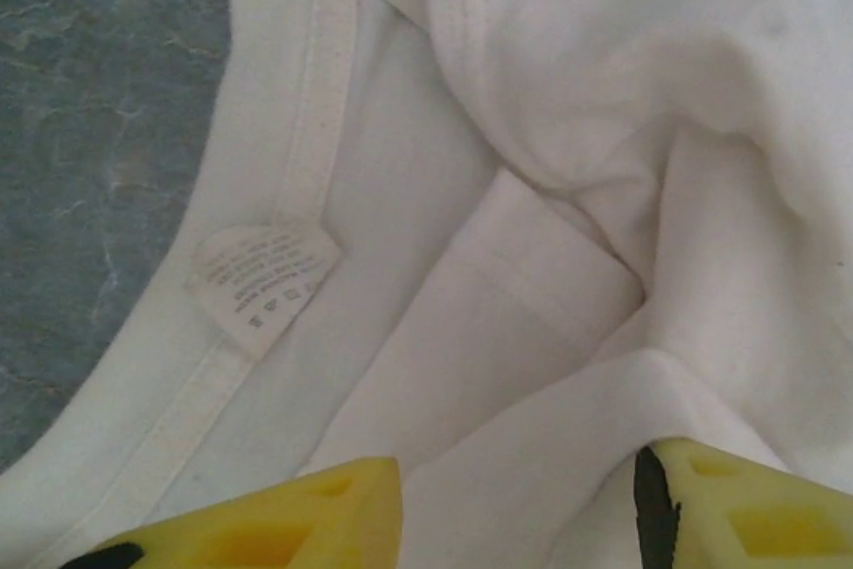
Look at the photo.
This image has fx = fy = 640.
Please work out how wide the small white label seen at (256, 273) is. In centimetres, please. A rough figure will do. About 3 cm
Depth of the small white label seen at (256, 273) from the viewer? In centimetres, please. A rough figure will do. About 14 cm
